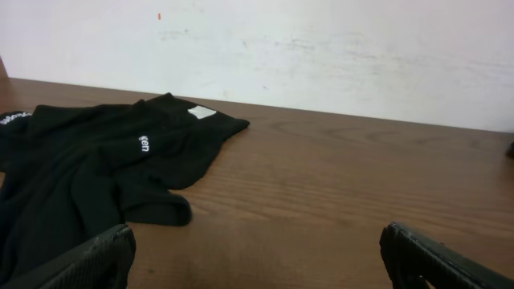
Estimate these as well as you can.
<question>The white label near (x=201, y=111) — left of the gripper or not?</question>
<answer>Yes.</answer>
<question>how far do I still have to push forward to be even with the white label near (x=201, y=111)</question>
<answer>41.4 centimeters.</answer>
